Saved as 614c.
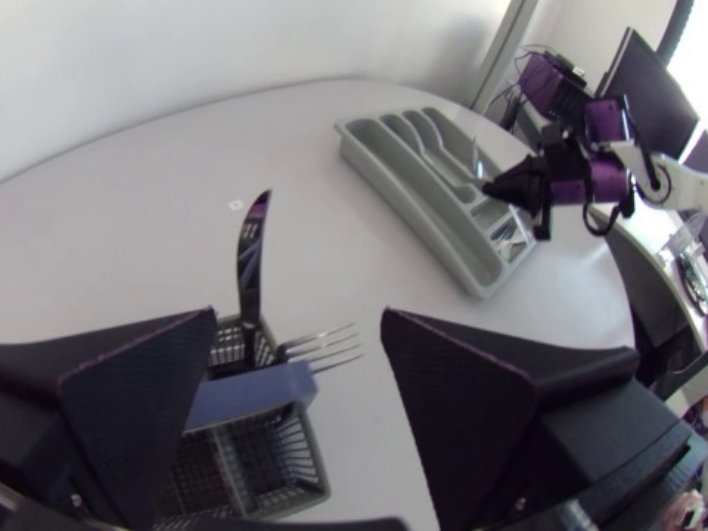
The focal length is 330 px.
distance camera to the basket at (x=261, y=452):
28.4 cm
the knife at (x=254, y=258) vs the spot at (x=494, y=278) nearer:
the knife at (x=254, y=258)
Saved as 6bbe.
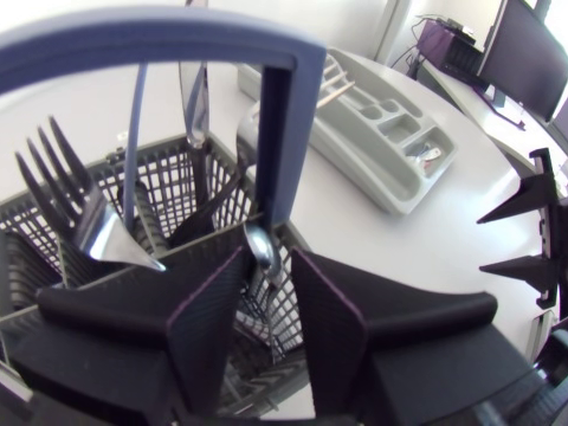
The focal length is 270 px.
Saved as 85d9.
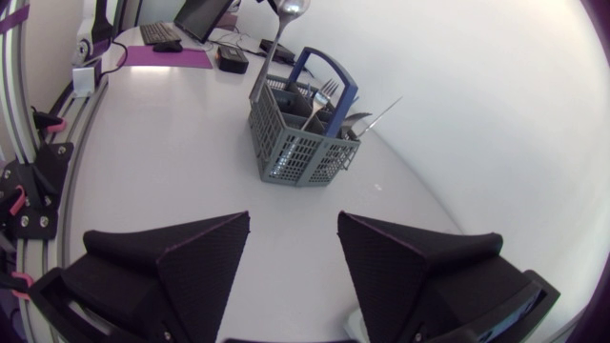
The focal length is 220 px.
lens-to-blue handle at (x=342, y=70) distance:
31.1 cm
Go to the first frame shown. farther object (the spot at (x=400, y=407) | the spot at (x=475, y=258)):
the spot at (x=475, y=258)
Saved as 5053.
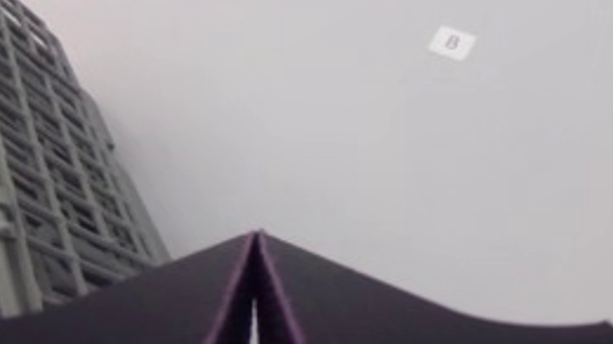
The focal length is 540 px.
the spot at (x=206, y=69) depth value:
26.8 cm
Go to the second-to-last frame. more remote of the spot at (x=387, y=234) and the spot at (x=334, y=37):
the spot at (x=334, y=37)
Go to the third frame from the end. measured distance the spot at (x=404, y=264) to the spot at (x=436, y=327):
26.4 cm
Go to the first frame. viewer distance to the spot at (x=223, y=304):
35.5 cm
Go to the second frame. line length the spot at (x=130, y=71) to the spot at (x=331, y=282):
53.7 cm
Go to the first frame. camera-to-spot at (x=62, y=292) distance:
28.7 cm
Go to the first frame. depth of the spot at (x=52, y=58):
26.4 cm
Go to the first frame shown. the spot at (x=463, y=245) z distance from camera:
51.5 cm
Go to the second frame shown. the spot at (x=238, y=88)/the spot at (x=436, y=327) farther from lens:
the spot at (x=238, y=88)
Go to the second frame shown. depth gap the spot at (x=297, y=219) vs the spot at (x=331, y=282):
21.6 cm
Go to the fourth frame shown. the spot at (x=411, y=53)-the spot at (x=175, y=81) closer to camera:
the spot at (x=411, y=53)
